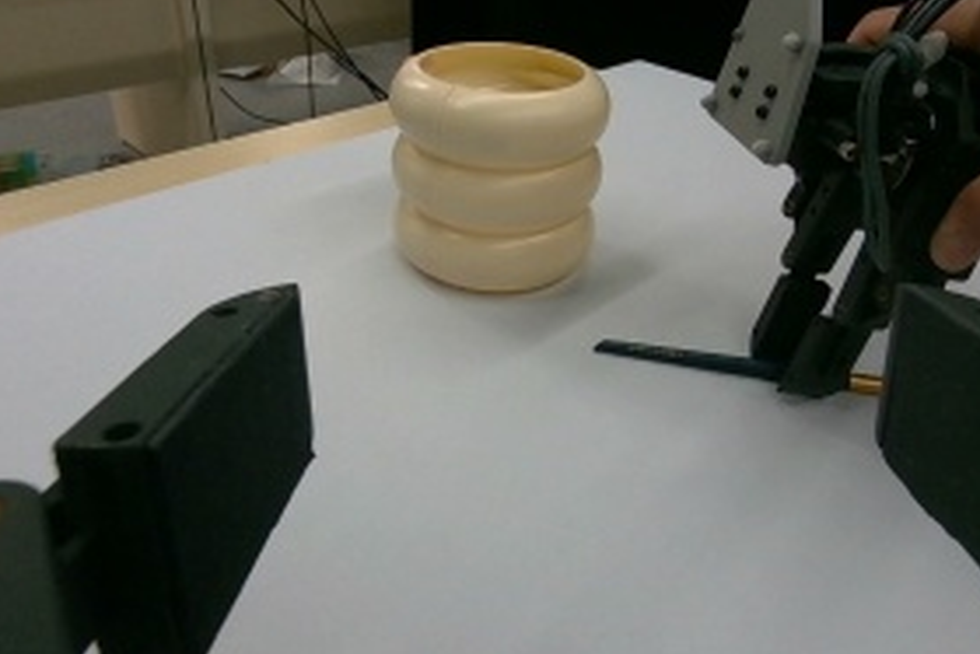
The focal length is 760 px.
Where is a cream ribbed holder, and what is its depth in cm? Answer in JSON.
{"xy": [495, 103], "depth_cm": 31.8}
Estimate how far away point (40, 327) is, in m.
0.32
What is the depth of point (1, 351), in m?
0.31
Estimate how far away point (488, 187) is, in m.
0.33
